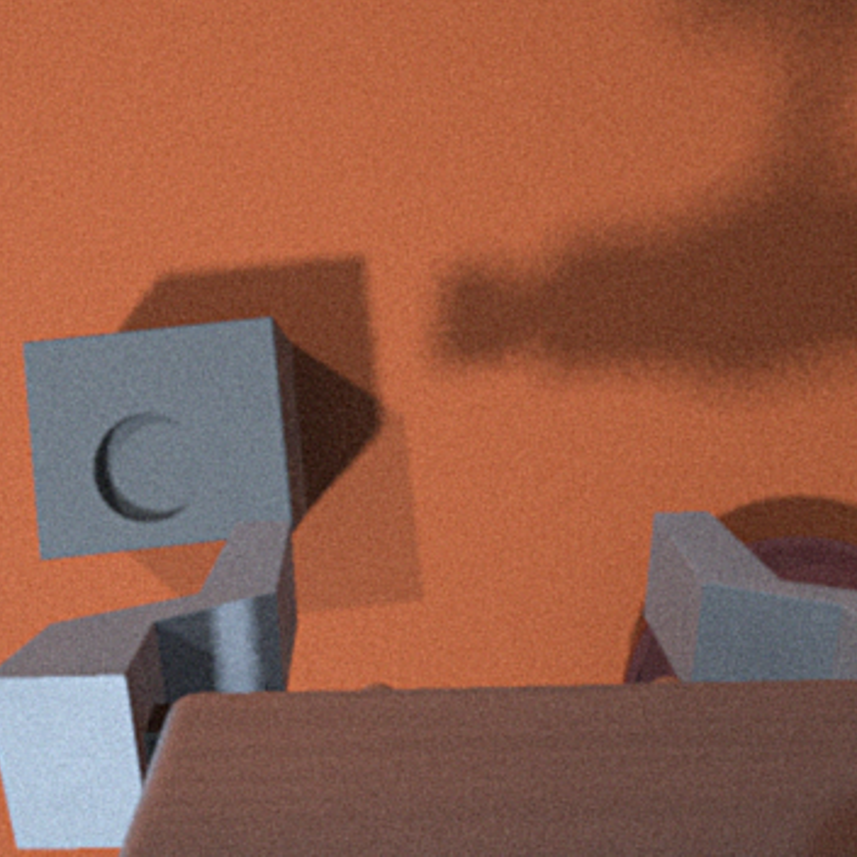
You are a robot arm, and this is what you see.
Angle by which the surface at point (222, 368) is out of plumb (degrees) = 90
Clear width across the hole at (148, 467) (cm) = 2.9
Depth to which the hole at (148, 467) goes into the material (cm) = 0.5
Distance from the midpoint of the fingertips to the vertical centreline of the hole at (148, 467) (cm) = 7.7
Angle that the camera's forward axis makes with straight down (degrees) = 5
